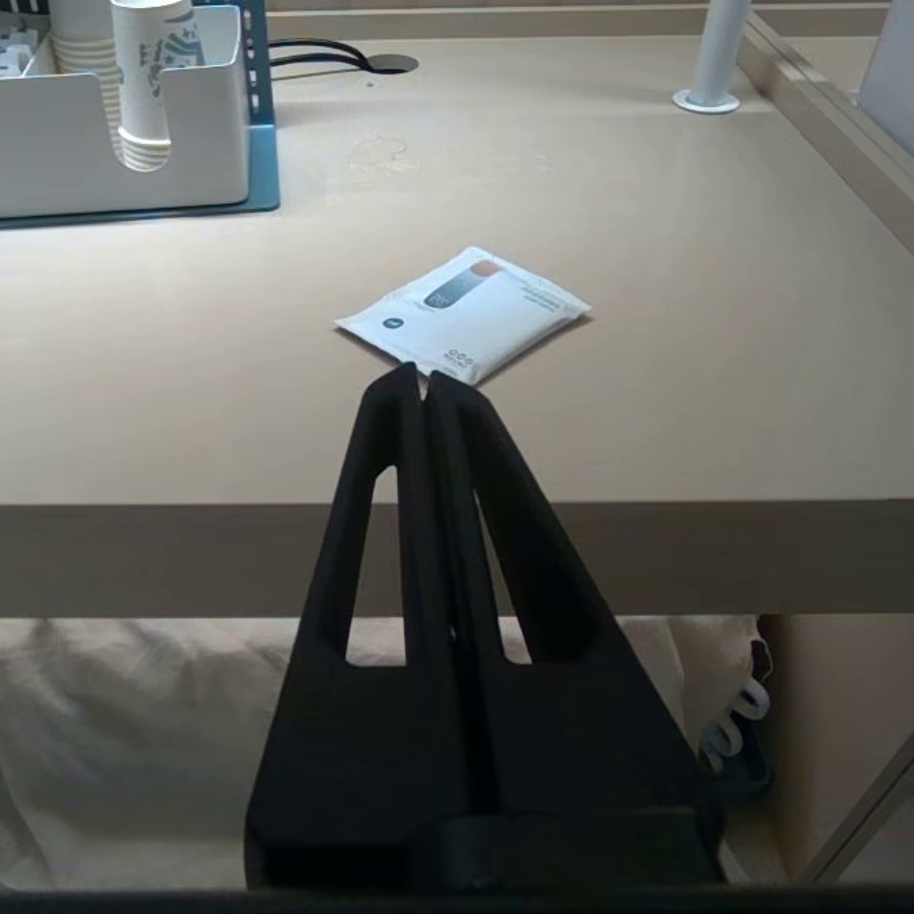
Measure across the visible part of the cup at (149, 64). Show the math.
Real size ≈ 5.6 cm
Endpoints: (119, 67), (204, 59)
Apparent size = √((204 - 119)² + (67 - 59)²) = 85 px
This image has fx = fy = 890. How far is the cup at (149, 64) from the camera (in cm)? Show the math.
Distance from the camera = focal length × real size / apparent size = 890 × 5.6 / 85 = 58.6 cm
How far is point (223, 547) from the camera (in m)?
0.447
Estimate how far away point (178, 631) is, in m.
0.750
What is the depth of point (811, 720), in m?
0.715
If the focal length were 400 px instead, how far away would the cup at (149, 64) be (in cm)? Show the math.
Distance from the camera = focal length × real size / apparent size = 400 × 5.6 / 85 = 26.4 cm
